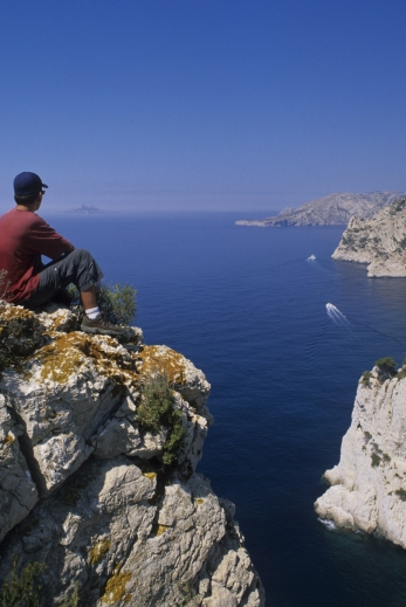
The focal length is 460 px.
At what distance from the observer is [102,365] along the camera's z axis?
798 cm

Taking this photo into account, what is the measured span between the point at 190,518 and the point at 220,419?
35311 mm

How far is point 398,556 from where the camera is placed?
28647mm

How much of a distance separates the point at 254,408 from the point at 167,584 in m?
37.7

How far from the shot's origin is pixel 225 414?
43.9 metres

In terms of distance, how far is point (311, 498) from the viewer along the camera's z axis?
33.8m

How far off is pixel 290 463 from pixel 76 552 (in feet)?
108

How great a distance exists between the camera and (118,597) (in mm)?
7883

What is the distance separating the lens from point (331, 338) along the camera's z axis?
66.5m

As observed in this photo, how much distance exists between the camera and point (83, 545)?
7.58m

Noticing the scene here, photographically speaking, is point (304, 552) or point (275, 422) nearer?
point (304, 552)

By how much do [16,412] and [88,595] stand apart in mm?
3422

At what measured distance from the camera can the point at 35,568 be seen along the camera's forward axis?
688cm

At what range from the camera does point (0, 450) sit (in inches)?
260

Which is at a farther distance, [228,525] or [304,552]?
[304,552]

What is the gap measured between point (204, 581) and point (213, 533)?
0.96 meters

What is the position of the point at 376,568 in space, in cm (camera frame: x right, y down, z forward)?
(1051, 1613, 2749)

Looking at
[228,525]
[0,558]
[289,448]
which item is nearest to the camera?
[0,558]

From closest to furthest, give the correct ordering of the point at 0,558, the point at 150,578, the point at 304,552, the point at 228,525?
the point at 0,558, the point at 150,578, the point at 228,525, the point at 304,552

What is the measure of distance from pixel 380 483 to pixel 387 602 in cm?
749

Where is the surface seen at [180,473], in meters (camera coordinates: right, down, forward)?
(-0.43, 3.32, 8.90)

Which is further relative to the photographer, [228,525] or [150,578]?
[228,525]

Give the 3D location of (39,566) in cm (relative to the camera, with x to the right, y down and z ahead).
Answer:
(-247, 398, 688)
